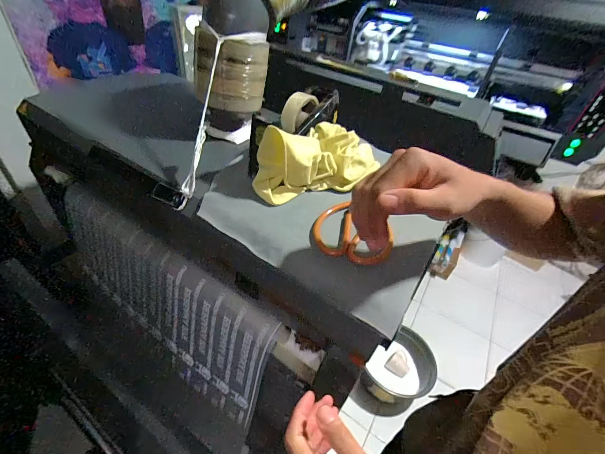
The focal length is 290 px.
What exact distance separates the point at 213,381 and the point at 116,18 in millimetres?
1337

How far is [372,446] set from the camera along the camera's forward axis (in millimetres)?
1127

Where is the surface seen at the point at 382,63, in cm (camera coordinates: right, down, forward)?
(49.1, -100.2, 175.1)

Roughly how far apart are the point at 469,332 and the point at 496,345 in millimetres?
135

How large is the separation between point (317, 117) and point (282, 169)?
0.399 ft

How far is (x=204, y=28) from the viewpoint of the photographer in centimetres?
43.2

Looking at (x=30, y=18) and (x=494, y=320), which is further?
(x=494, y=320)

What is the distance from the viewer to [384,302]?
33.3 centimetres

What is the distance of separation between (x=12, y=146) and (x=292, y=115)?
1.090 metres

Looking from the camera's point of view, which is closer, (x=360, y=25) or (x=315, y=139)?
(x=315, y=139)

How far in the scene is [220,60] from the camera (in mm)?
443

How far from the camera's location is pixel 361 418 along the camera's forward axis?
1.196m

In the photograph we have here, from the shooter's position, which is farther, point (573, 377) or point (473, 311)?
point (473, 311)

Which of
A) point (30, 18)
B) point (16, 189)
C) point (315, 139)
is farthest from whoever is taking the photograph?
point (16, 189)

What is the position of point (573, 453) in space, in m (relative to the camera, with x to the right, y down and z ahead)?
(0.203, 0.169, 0.214)

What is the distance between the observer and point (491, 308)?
1720 millimetres

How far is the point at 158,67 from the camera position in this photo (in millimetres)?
1259

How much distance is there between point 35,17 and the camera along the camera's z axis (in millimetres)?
914

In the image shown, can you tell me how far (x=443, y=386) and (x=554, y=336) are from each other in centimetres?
140.0

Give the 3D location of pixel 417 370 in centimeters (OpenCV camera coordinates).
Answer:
(49.7, 61.7, 123.1)

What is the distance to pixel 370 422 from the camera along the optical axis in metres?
1.188

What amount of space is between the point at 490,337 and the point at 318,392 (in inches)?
64.76

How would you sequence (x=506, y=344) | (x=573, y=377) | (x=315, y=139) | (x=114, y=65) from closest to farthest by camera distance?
(x=573, y=377) → (x=315, y=139) → (x=114, y=65) → (x=506, y=344)
